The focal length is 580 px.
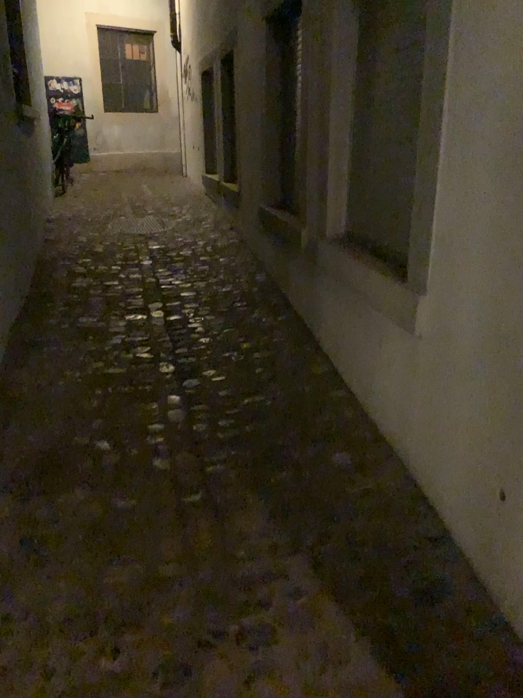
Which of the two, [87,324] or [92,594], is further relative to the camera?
[87,324]

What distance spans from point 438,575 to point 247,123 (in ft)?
11.2

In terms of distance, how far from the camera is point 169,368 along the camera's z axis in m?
2.84

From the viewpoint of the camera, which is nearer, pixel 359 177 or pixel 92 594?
pixel 92 594

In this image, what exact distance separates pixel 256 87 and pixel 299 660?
363 cm

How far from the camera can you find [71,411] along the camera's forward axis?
2441mm

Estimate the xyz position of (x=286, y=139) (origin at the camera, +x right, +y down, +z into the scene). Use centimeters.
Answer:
(17, -134, 383)

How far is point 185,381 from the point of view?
2715mm

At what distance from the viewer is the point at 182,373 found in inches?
110

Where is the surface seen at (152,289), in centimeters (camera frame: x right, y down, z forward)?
(-73, -36, 392)

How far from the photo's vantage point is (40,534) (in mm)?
1760

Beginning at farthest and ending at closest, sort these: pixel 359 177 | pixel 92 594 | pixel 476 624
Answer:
pixel 359 177
pixel 92 594
pixel 476 624

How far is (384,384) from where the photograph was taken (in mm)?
2217

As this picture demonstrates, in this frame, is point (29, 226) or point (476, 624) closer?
point (476, 624)

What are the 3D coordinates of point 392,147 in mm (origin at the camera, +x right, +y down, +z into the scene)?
(500, -735, 2189)

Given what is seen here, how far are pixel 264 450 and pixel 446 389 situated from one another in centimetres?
78

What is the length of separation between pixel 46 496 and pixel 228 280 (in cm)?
238

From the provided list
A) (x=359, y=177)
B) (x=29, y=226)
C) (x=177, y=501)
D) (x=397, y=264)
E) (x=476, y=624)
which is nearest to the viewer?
(x=476, y=624)

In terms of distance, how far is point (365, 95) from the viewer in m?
2.44

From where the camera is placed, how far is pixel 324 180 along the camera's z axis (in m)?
2.92

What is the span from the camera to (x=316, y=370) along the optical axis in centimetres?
278

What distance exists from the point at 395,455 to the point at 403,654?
0.81 metres

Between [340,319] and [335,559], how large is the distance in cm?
125
